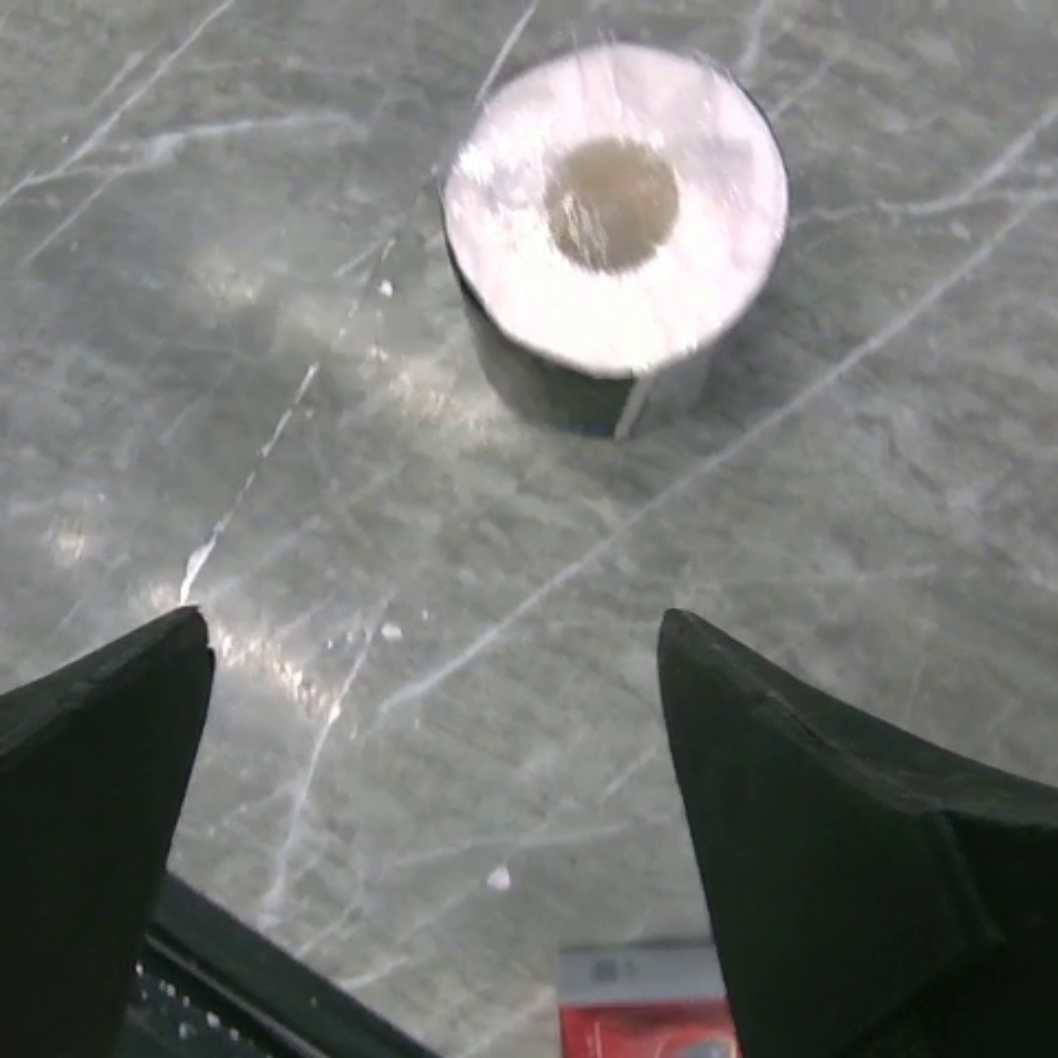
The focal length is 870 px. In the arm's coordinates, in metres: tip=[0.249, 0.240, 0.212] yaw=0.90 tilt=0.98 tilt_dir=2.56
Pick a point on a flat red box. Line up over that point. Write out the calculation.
Flat red box: at (655, 1012)
Spot straight below the gripper: (515, 618)
Gap right in the picture ≈ 0.050 m
Gap up in the picture ≈ -0.132 m
Picture right, in the arm's axes = (cos(yaw), sin(yaw)) = (cos(0.90), sin(0.90)) = (0.622, 0.783)
Picture up, in the arm's axes = (-sin(yaw), cos(yaw)) = (-0.783, 0.622)
Move = gap right × picture right + gap up × picture up = 0.050 × (0.622, 0.783) + (-0.132) × (-0.783, 0.622) = (0.134, -0.043) m
Target = tip + move = (0.249, 0.240) + (0.134, -0.043) = (0.383, 0.197) m
Distance to move = √(0.134² + (-0.043)²) = 0.141 m
Lined up before moving (within 0.02 m)? 0.141 ≥ 0.02, so no
